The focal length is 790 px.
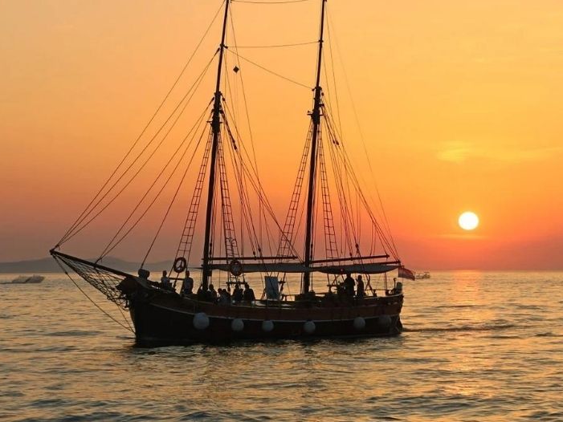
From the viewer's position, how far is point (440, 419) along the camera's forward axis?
1151 inches

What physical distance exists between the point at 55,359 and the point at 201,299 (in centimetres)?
969

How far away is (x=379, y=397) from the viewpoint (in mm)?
33726

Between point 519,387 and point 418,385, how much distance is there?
4.62 meters

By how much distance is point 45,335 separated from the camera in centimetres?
6670

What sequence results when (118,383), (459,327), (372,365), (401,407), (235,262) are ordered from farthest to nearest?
(459,327), (235,262), (372,365), (118,383), (401,407)

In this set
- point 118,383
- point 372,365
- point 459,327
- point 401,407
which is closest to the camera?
point 401,407

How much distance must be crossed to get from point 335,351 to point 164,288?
11487mm

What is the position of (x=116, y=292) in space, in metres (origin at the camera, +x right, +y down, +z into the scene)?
(-10.80, 5.32, 51.71)

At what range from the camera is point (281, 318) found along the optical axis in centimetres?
5245

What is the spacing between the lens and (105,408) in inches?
1225

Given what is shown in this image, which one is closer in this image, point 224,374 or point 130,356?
point 224,374

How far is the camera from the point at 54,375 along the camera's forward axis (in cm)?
4102

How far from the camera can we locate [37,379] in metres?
39.3

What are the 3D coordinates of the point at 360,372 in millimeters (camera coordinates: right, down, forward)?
(4084, 8396, 40923)

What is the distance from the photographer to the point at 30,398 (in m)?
33.9

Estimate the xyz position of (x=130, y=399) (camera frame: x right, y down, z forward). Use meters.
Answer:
(-6.31, 7.87, 33.16)

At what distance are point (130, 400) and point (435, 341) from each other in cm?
3189

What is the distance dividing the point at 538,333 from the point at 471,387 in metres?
31.3

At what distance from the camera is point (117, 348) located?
176 feet

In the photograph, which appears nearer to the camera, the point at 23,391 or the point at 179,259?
the point at 23,391

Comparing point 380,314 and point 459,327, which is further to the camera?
point 459,327

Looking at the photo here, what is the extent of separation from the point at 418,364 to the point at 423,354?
18.3ft
